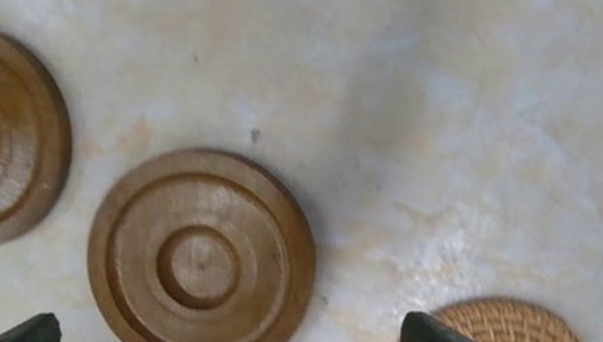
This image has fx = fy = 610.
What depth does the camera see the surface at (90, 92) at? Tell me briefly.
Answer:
Estimated at 28.9 cm.
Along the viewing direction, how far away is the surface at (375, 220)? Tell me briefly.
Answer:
Around 28.1 cm.
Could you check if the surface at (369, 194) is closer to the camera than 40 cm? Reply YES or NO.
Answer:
YES.
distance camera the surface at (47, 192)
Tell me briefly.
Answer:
28.4 cm, roughly.
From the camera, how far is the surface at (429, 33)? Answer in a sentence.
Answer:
It's roughly 27.3 cm from the lens.
